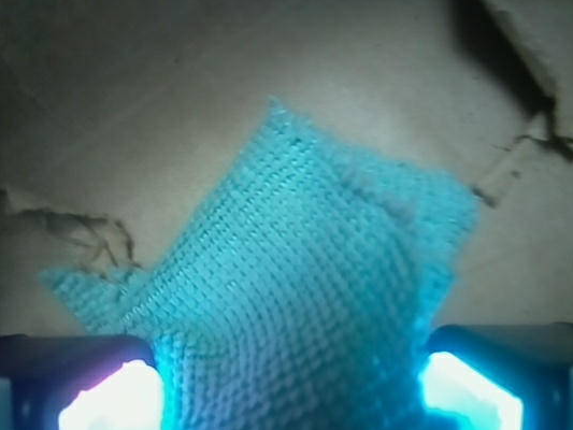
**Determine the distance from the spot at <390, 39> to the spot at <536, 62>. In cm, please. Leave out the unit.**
3.7

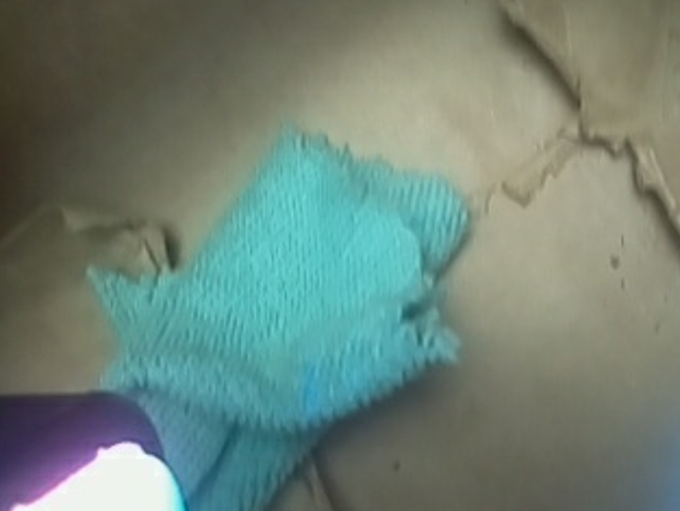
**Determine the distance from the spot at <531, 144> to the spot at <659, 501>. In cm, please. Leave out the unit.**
8.9

